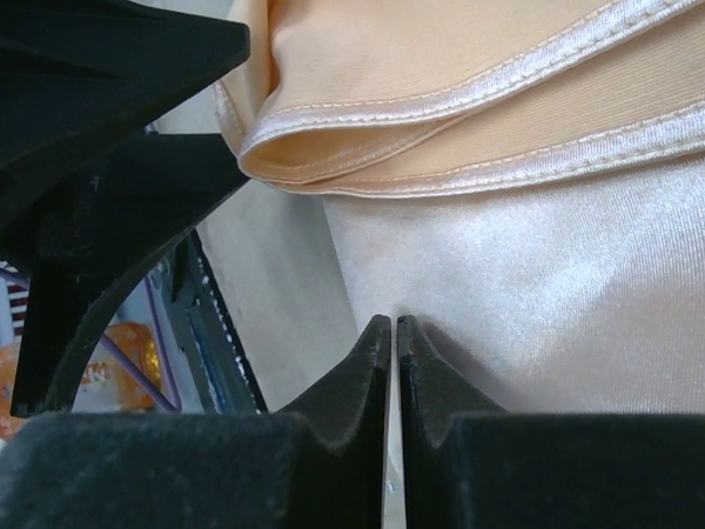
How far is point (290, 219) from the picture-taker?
0.233 m

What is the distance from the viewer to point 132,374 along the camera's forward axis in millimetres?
537

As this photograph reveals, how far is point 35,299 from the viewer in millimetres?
181

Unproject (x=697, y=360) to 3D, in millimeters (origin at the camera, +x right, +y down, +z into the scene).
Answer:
(61, 17, 84)

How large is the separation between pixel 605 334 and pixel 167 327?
0.464 m

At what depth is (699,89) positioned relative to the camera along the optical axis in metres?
0.076

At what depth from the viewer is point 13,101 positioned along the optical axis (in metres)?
0.131

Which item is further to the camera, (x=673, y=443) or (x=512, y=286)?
(x=512, y=286)

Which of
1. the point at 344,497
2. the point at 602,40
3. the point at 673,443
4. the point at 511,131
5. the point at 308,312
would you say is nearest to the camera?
the point at 673,443

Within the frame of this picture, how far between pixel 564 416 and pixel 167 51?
0.471ft

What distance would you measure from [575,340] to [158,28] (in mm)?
134

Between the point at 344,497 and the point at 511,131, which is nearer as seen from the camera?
the point at 344,497

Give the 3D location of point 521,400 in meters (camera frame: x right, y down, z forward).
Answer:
(0.041, 0.033, 0.120)

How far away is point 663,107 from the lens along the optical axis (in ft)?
0.266

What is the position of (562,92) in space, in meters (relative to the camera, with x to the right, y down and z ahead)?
(0.041, -0.034, 0.097)

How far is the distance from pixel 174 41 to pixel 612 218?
0.399ft

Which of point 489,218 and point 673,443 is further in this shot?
point 489,218

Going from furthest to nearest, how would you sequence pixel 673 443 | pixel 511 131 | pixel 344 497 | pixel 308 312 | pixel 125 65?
pixel 308 312, pixel 125 65, pixel 511 131, pixel 344 497, pixel 673 443

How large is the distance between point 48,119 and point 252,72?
6.4cm

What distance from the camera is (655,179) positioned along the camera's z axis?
0.278ft

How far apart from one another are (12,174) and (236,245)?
188mm

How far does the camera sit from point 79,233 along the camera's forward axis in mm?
188

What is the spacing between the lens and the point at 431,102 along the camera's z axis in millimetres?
118
